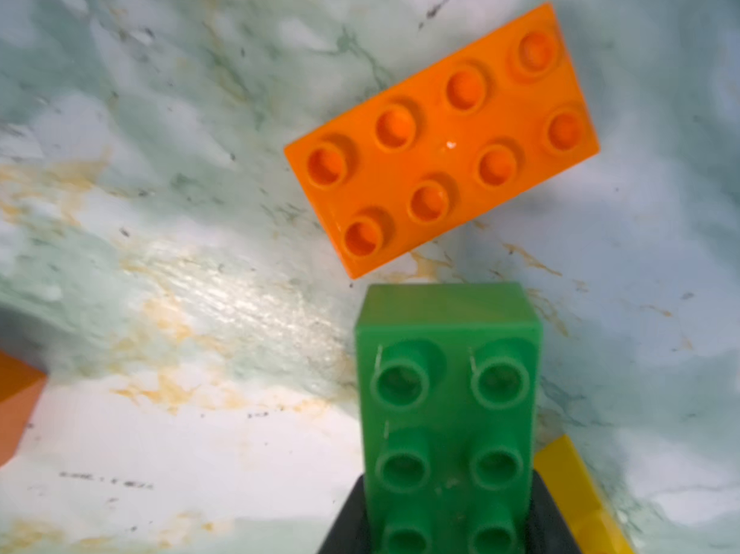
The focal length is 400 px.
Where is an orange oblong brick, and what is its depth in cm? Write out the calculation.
Pixel: (482, 127)
Edge pixels: (316, 214), (575, 76)
Size in the image = √((575 - 316)² + (214 - 76)²) = 293 px
Actual size ≈ 6.3 cm
Distance = focal length × actual size / size in the image = 400 × 6.3 / 293 = 8.6 cm
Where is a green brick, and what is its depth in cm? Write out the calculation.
Pixel: (446, 340)
Edge pixels: (364, 455), (532, 452)
Size in the image = √((532 - 364)² + (455 - 452)²) = 168 px
Actual size ≈ 3.0 cm
Distance = focal length × actual size / size in the image = 400 × 3.0 / 168 = 7.1 cm
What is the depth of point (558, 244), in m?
0.115
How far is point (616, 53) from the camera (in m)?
0.104
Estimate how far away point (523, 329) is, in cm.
6.8
